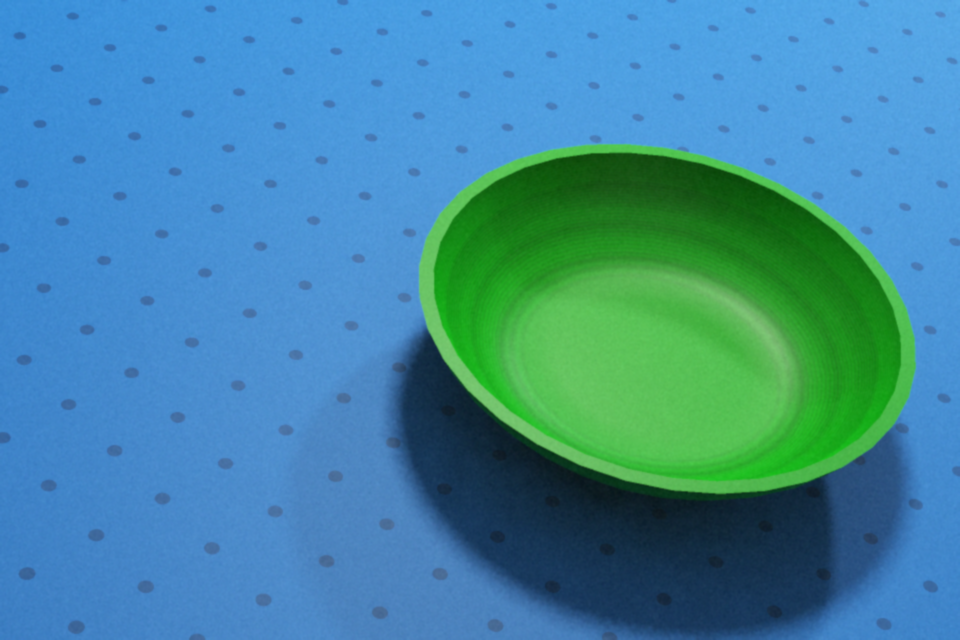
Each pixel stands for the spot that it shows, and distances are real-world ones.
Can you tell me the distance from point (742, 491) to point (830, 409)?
4.6cm

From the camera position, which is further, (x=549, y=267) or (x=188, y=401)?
(x=549, y=267)

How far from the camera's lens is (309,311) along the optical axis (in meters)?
0.42

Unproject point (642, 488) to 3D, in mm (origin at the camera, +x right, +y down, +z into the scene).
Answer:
(30, 31, 368)

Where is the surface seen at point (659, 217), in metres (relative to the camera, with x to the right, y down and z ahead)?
(0.039, -0.023, 0.439)

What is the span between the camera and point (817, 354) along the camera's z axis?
0.42m

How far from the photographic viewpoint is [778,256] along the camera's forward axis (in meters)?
0.43

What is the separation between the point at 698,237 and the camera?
43.8 cm

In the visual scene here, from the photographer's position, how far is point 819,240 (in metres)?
0.43

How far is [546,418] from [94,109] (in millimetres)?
135

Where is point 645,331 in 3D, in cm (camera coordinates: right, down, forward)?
(3.5, 0.2, 42.1)

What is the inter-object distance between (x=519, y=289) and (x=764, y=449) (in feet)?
0.21

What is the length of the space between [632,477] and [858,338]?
0.07 meters

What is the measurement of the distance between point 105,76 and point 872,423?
19.6 cm

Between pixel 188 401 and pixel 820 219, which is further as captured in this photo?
pixel 820 219

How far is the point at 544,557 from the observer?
377 millimetres

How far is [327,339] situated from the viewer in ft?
1.35

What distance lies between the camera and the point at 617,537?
38.3 cm

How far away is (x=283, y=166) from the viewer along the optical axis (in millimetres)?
450

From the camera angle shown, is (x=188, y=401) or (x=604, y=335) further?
(x=604, y=335)

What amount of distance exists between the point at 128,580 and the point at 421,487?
0.197 feet
